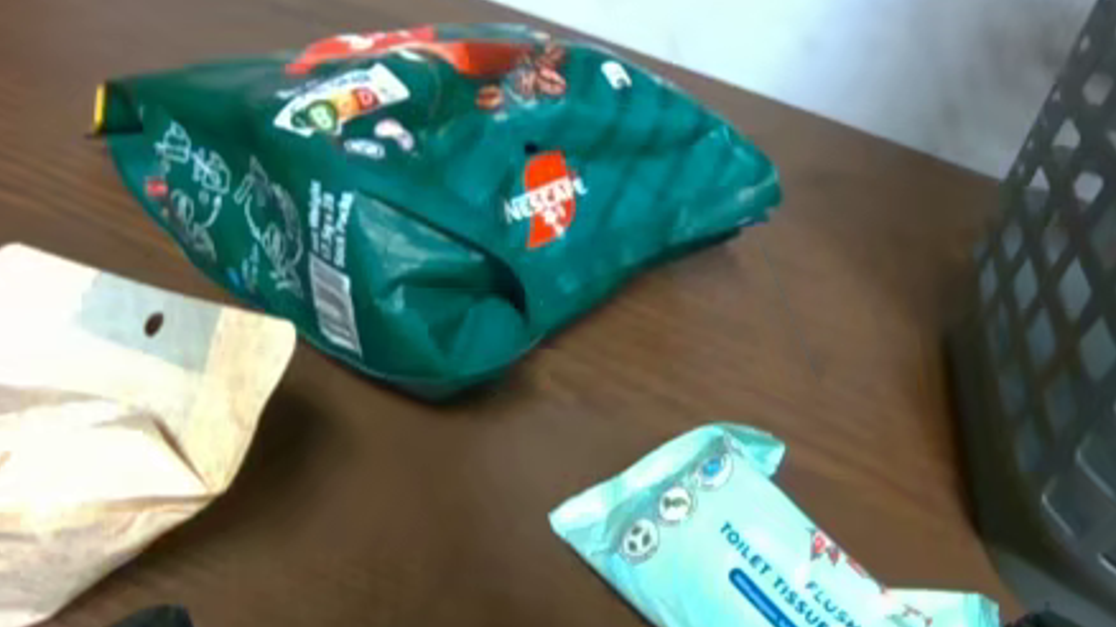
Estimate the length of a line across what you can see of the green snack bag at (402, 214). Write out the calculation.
True span ≈ 22.9 cm
Edge pixels: (189, 256), (752, 147)
Span in pixels = √((752 − 189)² + (256 − 147)²) = 573 px
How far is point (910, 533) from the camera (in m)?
0.320
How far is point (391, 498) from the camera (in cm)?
27.1
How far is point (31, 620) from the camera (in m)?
0.211
